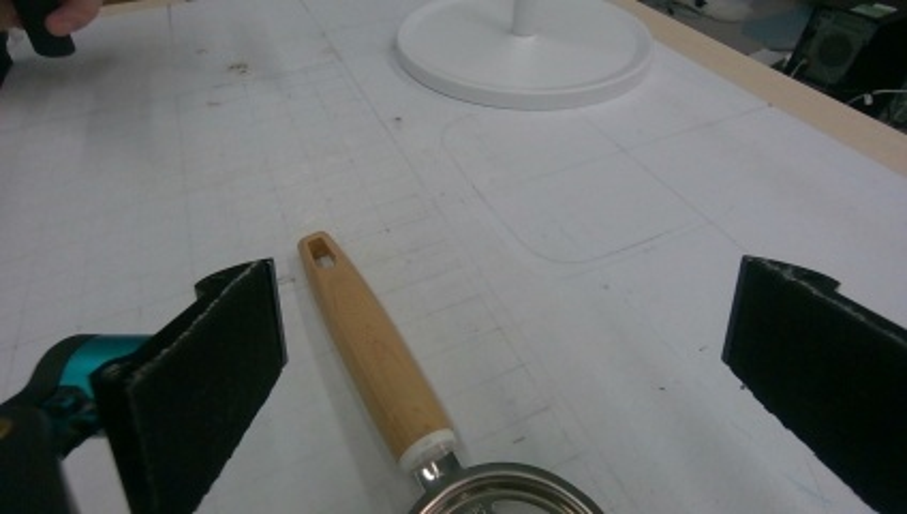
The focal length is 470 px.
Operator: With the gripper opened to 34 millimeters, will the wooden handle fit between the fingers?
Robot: yes
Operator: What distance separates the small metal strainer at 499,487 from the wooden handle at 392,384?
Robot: 48 millimeters
